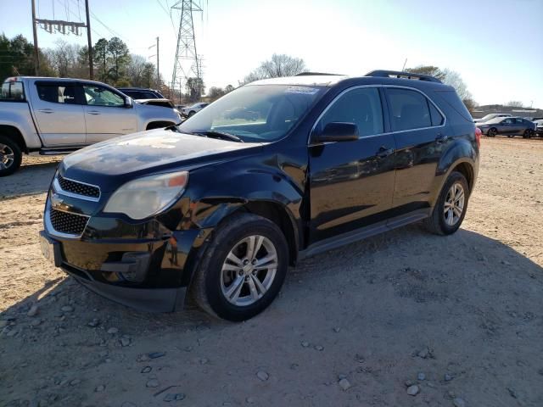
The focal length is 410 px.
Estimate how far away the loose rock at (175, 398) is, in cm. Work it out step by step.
Edges: (163, 398), (185, 396)
Physical size: about 12.7 cm
Size in the image = sqrt((185 - 163)^2 + (398 - 396)^2) = 22 px
Distance from the camera = focal length * physical size / size in the image = 410 * 12.7 / 22 = 236.7 cm
